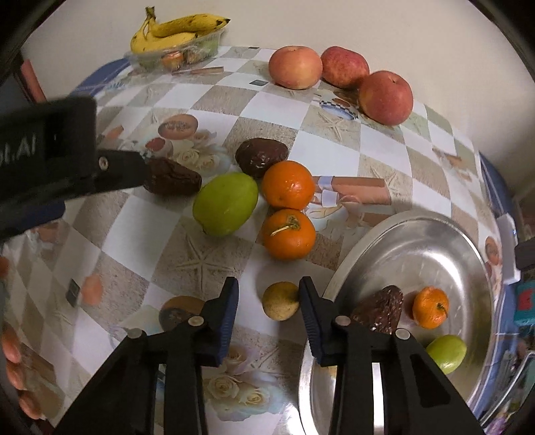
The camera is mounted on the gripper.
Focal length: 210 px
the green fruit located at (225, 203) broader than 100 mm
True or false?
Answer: False.
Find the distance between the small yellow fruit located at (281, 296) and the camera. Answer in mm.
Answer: 125 mm.
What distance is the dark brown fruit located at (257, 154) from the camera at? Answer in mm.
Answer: 154 mm.
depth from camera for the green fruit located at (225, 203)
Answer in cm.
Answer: 13.1 cm.
